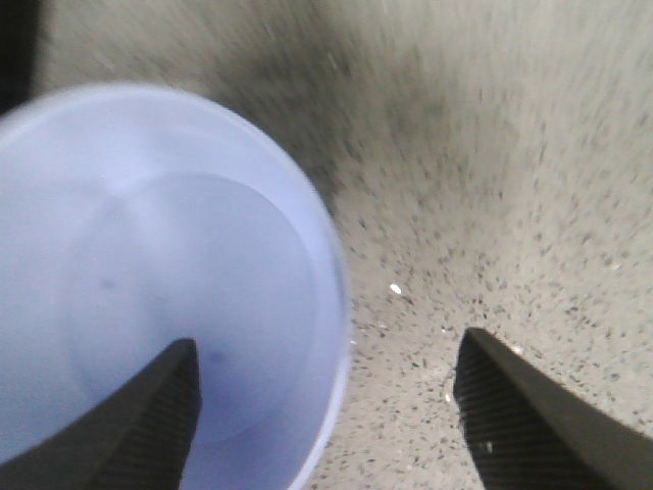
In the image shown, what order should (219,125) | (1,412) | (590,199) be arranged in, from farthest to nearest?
1. (590,199)
2. (1,412)
3. (219,125)

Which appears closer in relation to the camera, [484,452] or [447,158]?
[484,452]

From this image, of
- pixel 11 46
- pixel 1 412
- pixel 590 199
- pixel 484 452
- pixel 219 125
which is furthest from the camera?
pixel 11 46

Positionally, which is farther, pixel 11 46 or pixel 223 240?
pixel 11 46

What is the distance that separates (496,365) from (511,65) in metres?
0.158

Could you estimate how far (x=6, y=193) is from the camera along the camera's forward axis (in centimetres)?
18.2

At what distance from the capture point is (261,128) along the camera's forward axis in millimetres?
226

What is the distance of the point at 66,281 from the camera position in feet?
0.707

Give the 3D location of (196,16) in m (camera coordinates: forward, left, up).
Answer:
(0.235, 0.063, 0.102)

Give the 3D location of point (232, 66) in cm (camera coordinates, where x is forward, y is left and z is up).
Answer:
(23.0, 4.5, 7.7)

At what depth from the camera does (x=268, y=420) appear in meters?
0.193

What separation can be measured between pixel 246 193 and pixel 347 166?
0.149 feet

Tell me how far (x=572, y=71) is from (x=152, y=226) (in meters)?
0.188

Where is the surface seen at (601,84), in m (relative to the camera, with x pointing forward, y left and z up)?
(0.206, -0.111, 0.061)

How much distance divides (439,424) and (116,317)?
0.468ft

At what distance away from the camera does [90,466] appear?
0.220ft

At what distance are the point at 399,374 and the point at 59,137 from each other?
158 mm

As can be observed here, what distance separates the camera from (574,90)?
20.7cm

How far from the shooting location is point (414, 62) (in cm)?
21.8

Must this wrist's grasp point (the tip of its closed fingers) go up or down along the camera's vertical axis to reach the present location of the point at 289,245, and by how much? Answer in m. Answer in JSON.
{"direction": "up", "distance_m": 0.027}

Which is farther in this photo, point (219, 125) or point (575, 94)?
point (575, 94)

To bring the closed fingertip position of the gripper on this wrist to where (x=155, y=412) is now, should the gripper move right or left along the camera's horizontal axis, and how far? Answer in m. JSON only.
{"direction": "left", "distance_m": 0.031}

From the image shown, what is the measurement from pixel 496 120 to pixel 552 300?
0.253 ft

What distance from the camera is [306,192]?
0.487ft

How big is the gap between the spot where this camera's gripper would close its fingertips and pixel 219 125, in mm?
87

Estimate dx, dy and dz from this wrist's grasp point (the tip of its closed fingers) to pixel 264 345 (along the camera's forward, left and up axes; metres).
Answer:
(0.091, 0.028, -0.014)

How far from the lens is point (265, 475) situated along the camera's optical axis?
0.516ft
